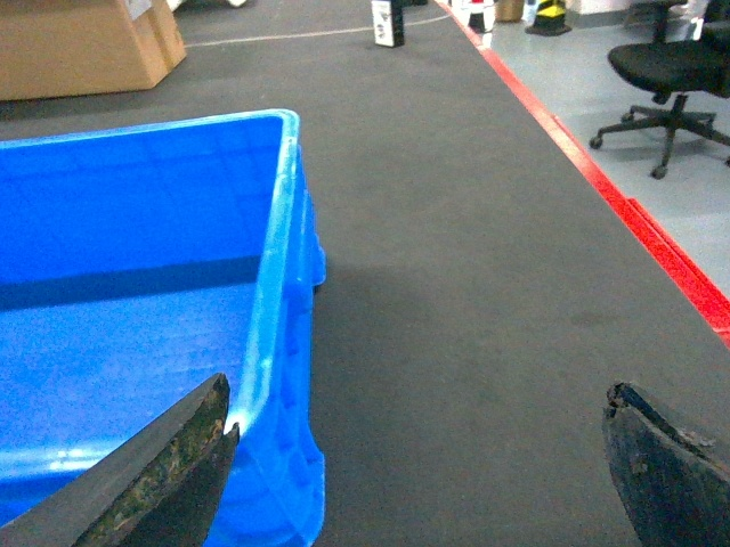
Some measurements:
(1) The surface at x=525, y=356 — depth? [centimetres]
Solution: Maybe 40.1 cm.
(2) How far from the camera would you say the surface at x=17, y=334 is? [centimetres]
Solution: Maybe 46.4 cm.
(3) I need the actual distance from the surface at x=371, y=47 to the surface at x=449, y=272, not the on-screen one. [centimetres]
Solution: That's roughly 87.5 cm.
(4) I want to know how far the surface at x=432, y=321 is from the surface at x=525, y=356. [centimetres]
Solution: They're about 9.0 cm apart.
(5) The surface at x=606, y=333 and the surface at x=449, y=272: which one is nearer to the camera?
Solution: The surface at x=606, y=333, by the look of it.
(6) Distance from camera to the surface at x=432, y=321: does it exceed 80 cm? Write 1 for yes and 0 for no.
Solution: 0
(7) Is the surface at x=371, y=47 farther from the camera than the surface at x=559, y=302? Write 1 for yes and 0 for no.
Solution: 1
